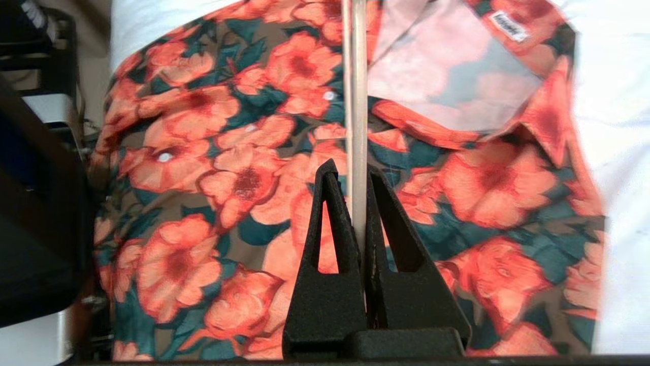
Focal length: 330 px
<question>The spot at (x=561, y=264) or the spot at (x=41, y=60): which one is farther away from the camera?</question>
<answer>spot at (x=41, y=60)</answer>
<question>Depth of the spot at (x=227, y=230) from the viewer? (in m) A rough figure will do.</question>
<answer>0.33</answer>
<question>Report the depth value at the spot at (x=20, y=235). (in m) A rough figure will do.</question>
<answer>0.30</answer>
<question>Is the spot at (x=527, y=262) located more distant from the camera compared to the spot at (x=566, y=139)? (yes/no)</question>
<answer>no</answer>
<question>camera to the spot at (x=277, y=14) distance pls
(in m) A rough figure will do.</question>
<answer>0.45</answer>
